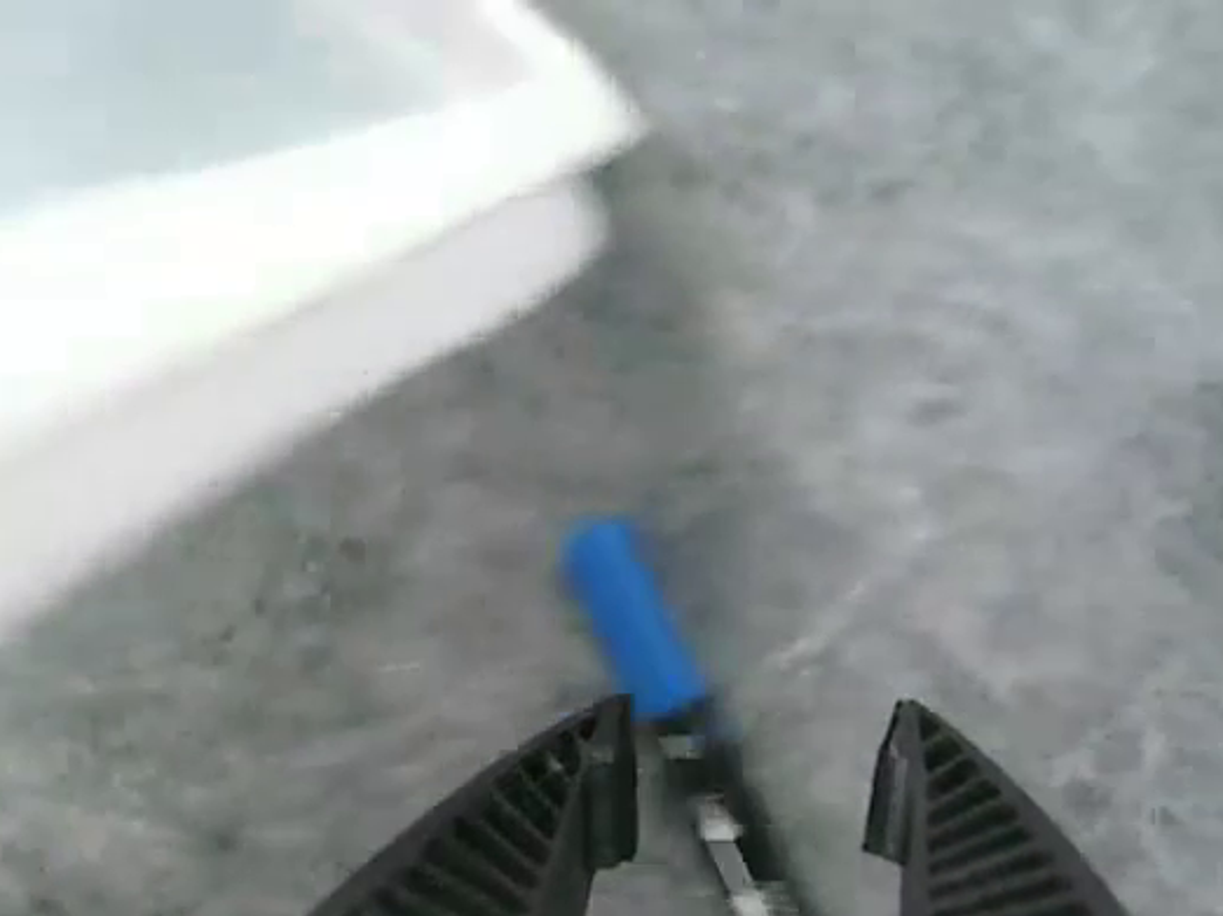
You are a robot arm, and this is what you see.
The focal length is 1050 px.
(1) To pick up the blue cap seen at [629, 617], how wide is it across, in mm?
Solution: ~11 mm
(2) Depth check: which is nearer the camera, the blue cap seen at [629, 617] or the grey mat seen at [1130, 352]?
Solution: the blue cap
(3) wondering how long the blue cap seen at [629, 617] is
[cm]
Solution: ~3 cm
